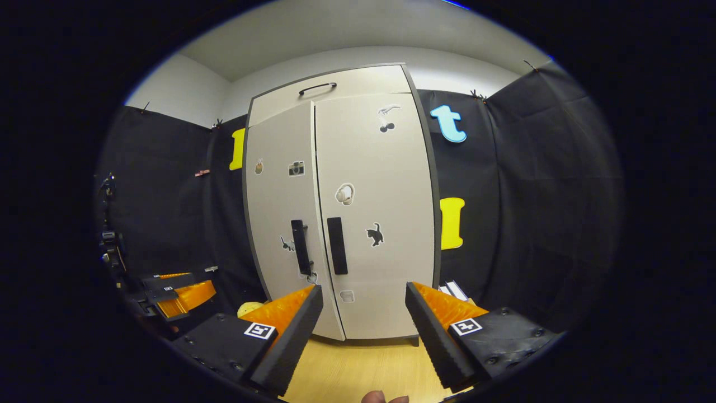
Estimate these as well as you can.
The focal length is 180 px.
**Question:** Guess how far point x=386, y=81 is from the lens. Tell me briefly.
**Answer:** Measured from the camera, point x=386, y=81 is 38.9 cm away.

**Question:** Less than 60 cm from the camera: is that where point x=205, y=191 is? Yes or no?
**Answer:** No.

**Question:** how far away is point x=205, y=191 from point x=263, y=102
Tell me briefly.
**Answer:** The distance from point x=263, y=102 to point x=205, y=191 is 86.0 cm.

**Question:** So which is further, point x=263, y=102 or point x=449, y=146? Tell me briefly.
**Answer:** Between point x=263, y=102 and point x=449, y=146, the greater distance from the camera belongs to point x=449, y=146.

**Question:** Range to point x=374, y=280? Tell me briefly.
**Answer:** The distance from the camera to point x=374, y=280 is 42.0 cm.

**Question:** dist point x=386, y=81 to point x=374, y=280? Tell me briefly.
**Answer:** From point x=386, y=81 to point x=374, y=280 it is 61.3 cm.

